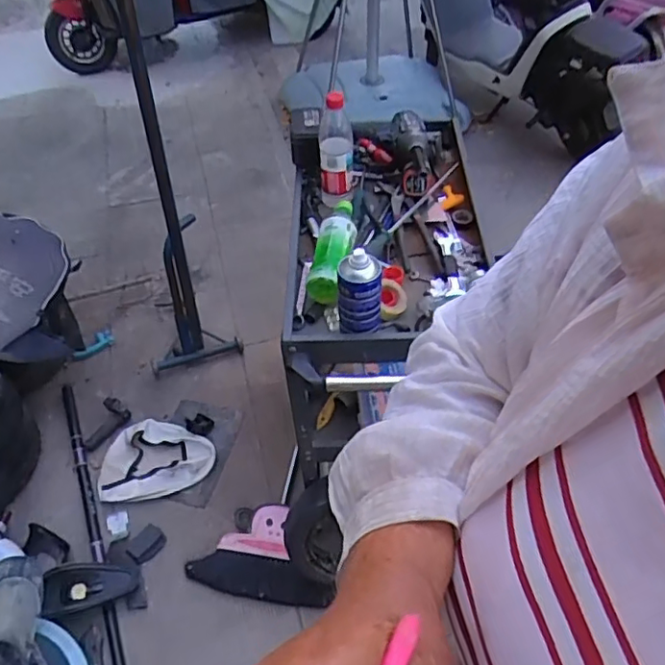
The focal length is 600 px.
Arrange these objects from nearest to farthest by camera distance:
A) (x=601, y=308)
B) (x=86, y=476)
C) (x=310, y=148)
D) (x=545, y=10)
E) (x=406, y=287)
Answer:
(x=601, y=308) < (x=406, y=287) < (x=310, y=148) < (x=86, y=476) < (x=545, y=10)

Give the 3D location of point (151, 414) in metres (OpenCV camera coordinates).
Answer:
(-0.514, 0.233, 1.706)

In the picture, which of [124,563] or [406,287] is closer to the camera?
[406,287]

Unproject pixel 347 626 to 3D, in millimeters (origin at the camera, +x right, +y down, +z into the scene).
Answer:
(6, 110, 226)

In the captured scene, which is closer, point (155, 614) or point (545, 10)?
point (155, 614)

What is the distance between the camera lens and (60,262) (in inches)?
68.98

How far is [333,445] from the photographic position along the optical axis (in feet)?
3.752

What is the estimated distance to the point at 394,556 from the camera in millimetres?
273

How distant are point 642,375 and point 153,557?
1.434 meters

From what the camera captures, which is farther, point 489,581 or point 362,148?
point 362,148

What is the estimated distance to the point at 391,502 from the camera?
30.8cm

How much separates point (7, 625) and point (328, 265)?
937 mm

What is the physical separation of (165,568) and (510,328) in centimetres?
133.3

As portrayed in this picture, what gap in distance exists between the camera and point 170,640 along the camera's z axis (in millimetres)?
1328

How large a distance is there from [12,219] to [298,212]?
3.227ft

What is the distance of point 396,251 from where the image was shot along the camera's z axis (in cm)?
115.5

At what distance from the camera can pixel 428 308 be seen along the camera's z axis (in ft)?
3.258

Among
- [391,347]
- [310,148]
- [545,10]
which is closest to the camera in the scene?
[391,347]

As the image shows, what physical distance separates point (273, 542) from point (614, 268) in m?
1.320

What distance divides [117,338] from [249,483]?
0.714m

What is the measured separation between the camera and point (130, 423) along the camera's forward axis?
1681 millimetres

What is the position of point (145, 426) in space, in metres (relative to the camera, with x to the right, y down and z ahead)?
(-0.516, 0.259, 1.662)

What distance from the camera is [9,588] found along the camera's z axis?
115.9 cm
